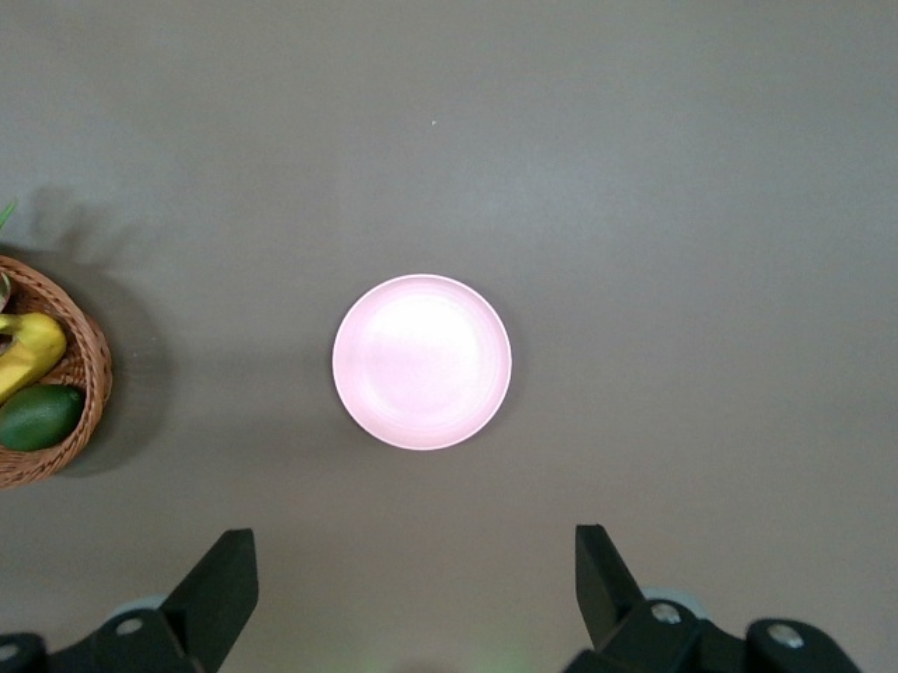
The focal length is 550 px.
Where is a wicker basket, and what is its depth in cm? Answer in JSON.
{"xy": [86, 365], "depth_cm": 54.6}
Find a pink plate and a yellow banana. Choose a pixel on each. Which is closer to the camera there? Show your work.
Pink plate: pixel (423, 351), depth ~ 61.8 cm
Yellow banana: pixel (38, 340), depth ~ 53.2 cm
Depths: 53.2 < 61.8
Closer: yellow banana
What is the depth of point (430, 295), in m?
0.61
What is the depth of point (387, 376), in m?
0.62
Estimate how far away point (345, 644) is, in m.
0.67
